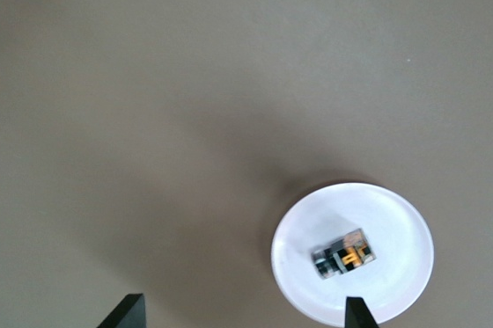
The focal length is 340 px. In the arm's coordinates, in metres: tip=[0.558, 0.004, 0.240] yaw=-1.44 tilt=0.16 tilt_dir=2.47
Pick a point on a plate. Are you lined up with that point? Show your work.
Plate: pixel (393, 280)
Where the gripper would land: (283, 184)
Offset right in the image ≈ 0.135 m
Offset up in the image ≈ -0.120 m
Image right, in the arm's axes = (cos(yaw), sin(yaw)) = (cos(-1.44), sin(-1.44)) = (0.130, -0.991)
Image up, in the arm's axes = (-sin(yaw), cos(yaw)) = (0.991, 0.130)
Move = offset right × image right + offset up × image up = 0.135 × (0.130, -0.991) + (-0.120) × (0.991, 0.130) = (-0.101, -0.149) m
Goal = tip + move = (0.558, 0.004) + (-0.101, -0.149) = (0.457, -0.145) m
Distance to move = √((-0.101)² + (-0.149)²) = 0.180 m
Lined up (within 0.02 m)? 0.180 ≥ 0.02, so no
